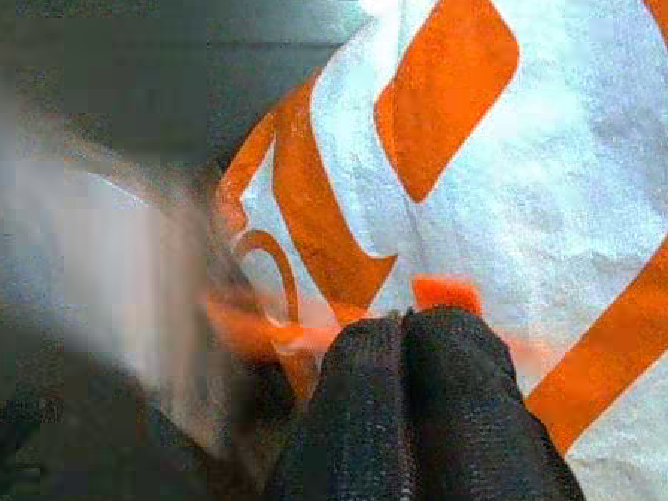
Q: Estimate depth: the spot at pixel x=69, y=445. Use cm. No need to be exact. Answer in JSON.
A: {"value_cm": 27}
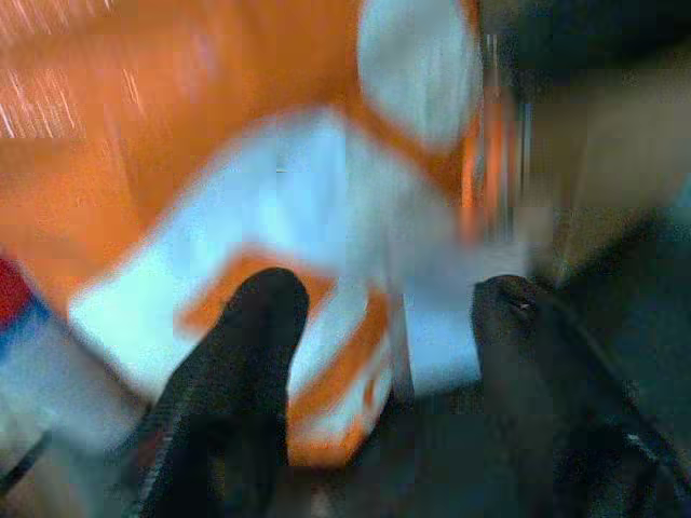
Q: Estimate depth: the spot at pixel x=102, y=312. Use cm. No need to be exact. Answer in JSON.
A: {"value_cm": 20}
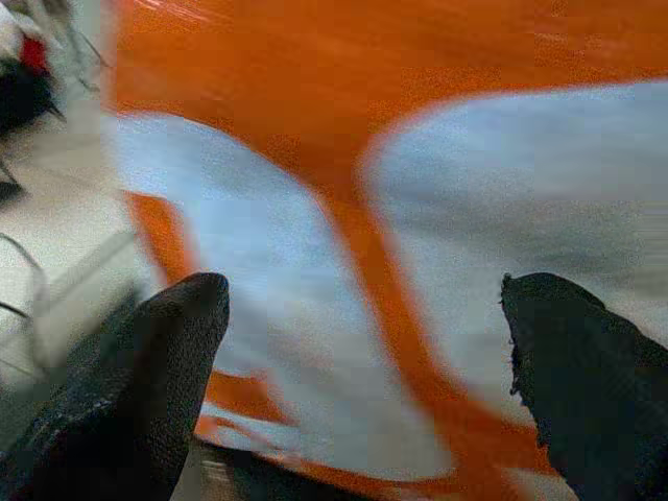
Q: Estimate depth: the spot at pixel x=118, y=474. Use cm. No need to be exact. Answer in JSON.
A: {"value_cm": 6}
